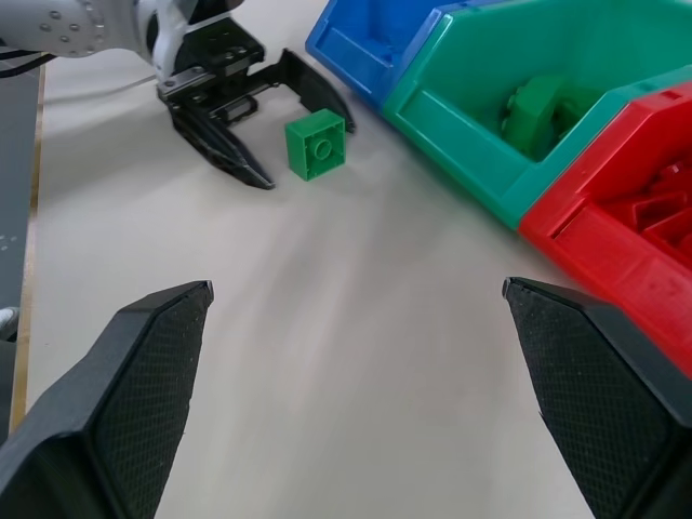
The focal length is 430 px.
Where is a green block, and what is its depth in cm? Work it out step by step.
Location: (316, 137)
Endpoints: (289, 155), (344, 133)
Size in pixels = √((344 − 289)² + (155 − 133)²) = 59 px
Real size ≈ 3.7 cm
Distance = focal length × real size / size in pixels = 430 × 3.7 / 59 = 27.0 cm
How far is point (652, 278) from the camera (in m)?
0.169
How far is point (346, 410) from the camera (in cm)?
17.6
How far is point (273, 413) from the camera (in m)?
0.177
